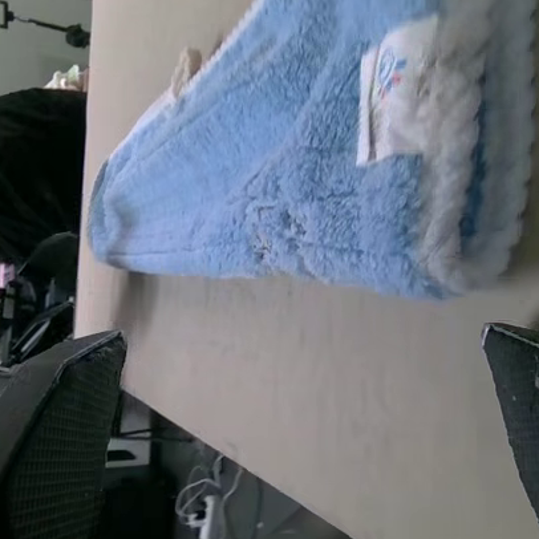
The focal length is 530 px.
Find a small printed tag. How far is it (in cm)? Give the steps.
Pixel: (398, 67)
Edge pixels: (391, 154), (400, 28)
Size in the image = sqrt((400 - 391)^2 + (154 - 28)^2) = 126 px
True size: about 2.3 cm
Distance from the camera = focal length * true size / size in the image = 530 * 2.3 / 126 = 9.7 cm
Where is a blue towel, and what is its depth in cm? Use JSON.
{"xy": [348, 144], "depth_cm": 10.7}
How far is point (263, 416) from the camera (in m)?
0.19
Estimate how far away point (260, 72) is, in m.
0.15
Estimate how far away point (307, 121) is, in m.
0.12
